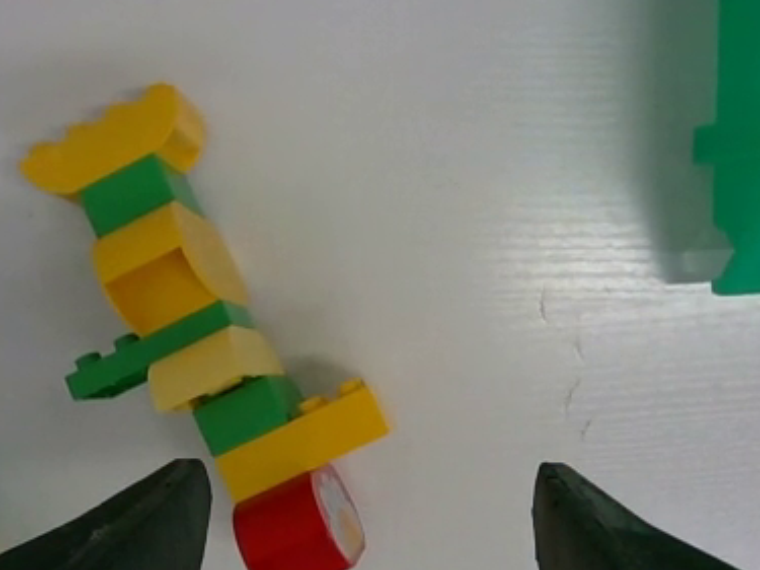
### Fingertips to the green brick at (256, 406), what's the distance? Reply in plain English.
Approximately 0.147 metres.

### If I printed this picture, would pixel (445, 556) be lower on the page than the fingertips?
Yes.

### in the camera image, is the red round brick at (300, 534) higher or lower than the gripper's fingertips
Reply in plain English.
In the camera image, the red round brick at (300, 534) appears lower than the gripper's fingertips.

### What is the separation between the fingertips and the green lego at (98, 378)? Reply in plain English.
I estimate 0.163 metres.

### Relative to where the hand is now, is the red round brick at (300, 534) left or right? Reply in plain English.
The answer is left.

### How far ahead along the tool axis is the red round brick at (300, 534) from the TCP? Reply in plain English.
That'd be 0.052 metres.

